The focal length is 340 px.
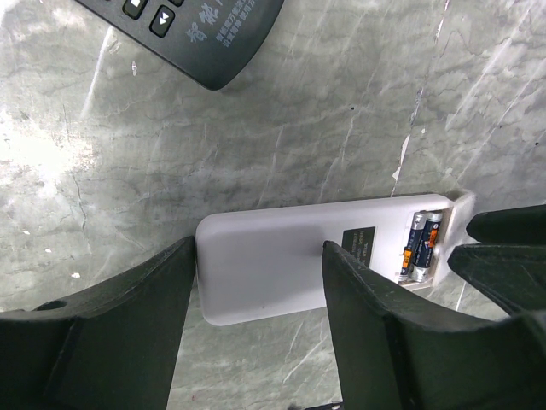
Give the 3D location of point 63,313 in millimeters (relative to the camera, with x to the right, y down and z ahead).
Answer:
(-43, 22, 68)

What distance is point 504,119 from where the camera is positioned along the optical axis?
177mm

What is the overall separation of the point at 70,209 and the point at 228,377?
129 mm

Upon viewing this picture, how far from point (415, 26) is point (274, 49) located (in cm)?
6.5

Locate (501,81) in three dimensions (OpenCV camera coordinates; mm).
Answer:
(116, -63, 167)

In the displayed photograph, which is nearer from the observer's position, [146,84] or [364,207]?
[146,84]

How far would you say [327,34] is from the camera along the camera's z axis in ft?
0.437

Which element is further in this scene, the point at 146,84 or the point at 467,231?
the point at 467,231

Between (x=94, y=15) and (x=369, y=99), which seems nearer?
(x=94, y=15)

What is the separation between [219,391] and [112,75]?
0.582ft

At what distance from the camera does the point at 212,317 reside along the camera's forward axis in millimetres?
151

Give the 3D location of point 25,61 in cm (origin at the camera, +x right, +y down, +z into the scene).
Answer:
(-8.1, -4.8, 10.9)

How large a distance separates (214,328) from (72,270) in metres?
0.075

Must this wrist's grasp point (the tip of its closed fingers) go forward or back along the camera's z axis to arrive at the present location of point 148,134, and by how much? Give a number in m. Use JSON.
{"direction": "back", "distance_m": 0.021}

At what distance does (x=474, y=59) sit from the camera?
0.158 metres

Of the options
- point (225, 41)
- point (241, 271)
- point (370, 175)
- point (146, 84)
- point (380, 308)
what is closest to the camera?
point (380, 308)

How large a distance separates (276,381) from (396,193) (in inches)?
5.36

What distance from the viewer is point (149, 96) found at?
4.86 inches

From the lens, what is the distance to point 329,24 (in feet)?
0.433

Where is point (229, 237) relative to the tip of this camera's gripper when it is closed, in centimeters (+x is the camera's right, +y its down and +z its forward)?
(-1.1, -0.5, -1.2)

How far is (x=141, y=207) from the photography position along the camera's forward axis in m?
0.139

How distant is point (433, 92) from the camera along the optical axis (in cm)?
15.8

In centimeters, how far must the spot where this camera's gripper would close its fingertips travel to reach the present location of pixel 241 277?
1.5

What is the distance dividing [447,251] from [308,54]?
0.430 feet

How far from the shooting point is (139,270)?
103 millimetres

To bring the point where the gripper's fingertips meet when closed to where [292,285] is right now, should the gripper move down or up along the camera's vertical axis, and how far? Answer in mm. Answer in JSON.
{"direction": "down", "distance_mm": 19}

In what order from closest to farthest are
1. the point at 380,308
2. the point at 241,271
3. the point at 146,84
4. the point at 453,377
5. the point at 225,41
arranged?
1. the point at 453,377
2. the point at 380,308
3. the point at 225,41
4. the point at 146,84
5. the point at 241,271
